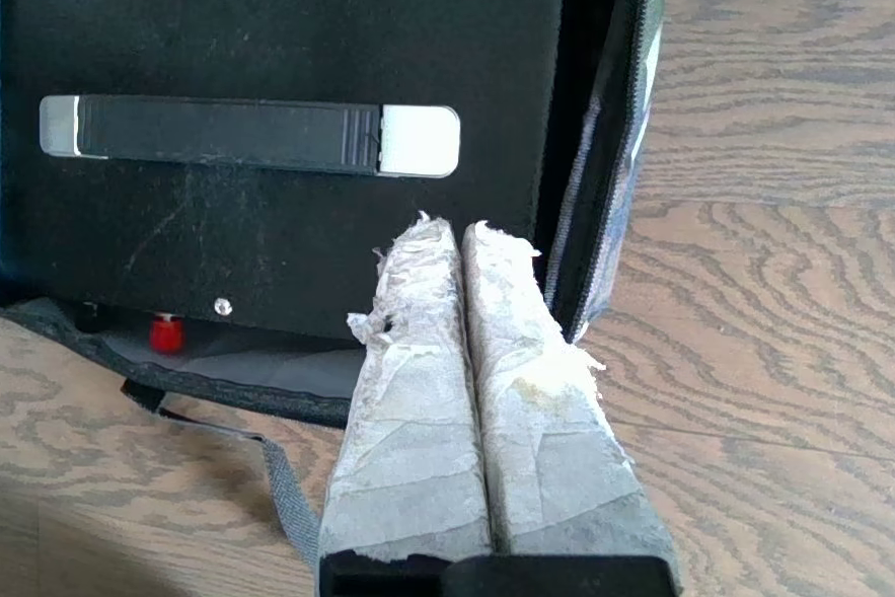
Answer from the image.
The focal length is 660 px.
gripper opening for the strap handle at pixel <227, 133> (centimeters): 2.5
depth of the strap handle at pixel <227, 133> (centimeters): 25.4
